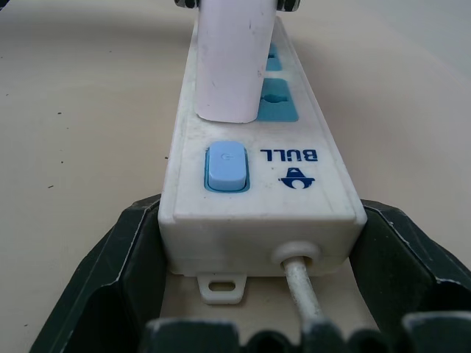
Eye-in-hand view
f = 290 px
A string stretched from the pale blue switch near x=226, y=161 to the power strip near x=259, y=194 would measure 1.3 cm.
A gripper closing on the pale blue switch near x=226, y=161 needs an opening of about 1.0 cm.
